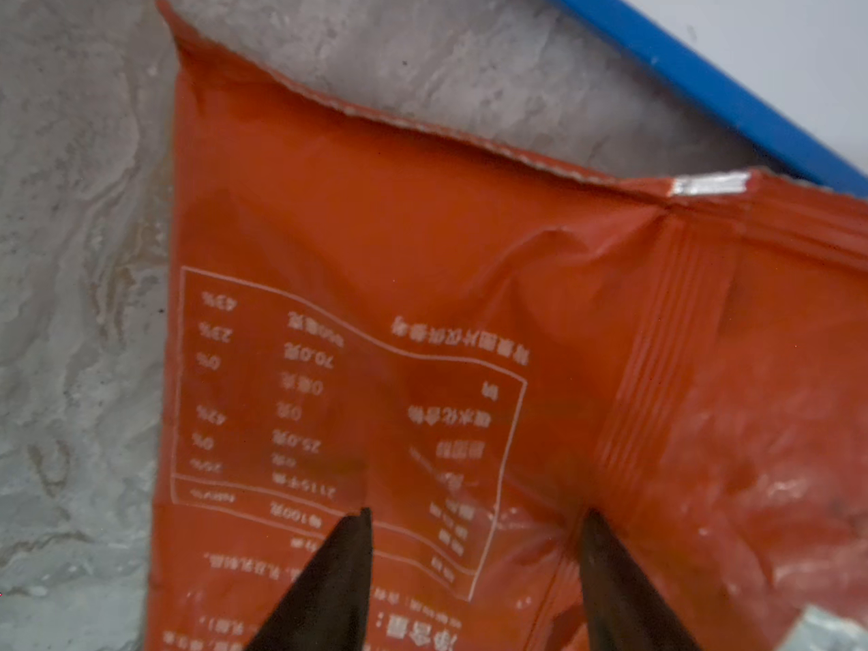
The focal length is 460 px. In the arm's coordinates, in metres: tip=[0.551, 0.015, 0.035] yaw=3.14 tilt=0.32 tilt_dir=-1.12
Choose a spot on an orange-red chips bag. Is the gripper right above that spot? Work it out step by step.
Orange-red chips bag: at (498, 304)
Going straight down, the gripper lands at: (480, 529)
Gap right in the picture ~ 0.004 m
Gap up in the picture ~ 0.047 m
Picture right, in the arm's axes = (cos(yaw), sin(yaw)) = (cos(3.14), sin(3.14)) = (-1.000, 0.002)
Picture up, in the arm's axes = (-sin(yaw), cos(yaw)) = (-0.002, -1.000)
Move = gap right * picture right + gap up * picture up = 0.004 * (-1.000, 0.002) + 0.047 * (-0.002, -1.000) = (-0.004, -0.047) m
Target = tip + move = (0.551, 0.015) + (-0.004, -0.047) = (0.547, -0.032) m
Length of the move = sqrt((-0.004)**2 + (-0.047)**2) = 0.047 m
Lined up (within 0.02 m)? 0.047 >= 0.02, so no
